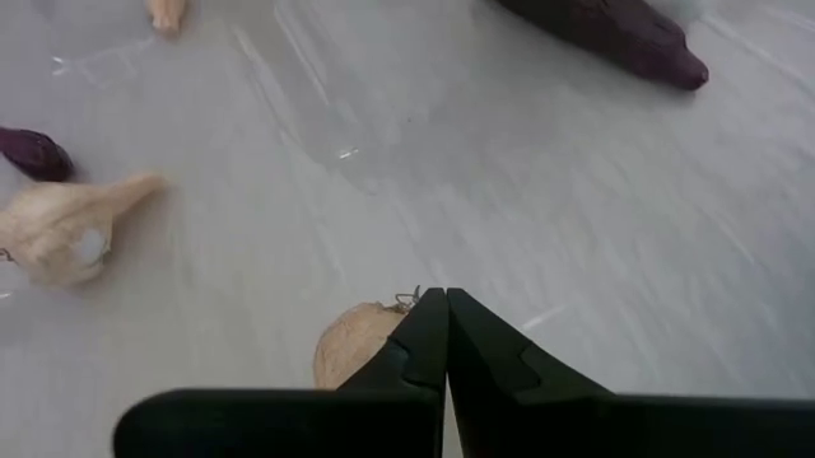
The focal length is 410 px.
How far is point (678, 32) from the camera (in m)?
0.212
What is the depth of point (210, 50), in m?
0.276
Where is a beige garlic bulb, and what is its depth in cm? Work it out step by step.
Position in the image: (359, 350)
Edge pixels: (313, 378), (386, 306)
Apparent size = √((386 - 313)² + (378 - 306)²) = 103 px
Physical size ≈ 3.3 cm
Depth = focal length × physical size / apparent size = 410 × 3.3 / 103 = 13.1 cm
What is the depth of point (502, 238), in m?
0.185
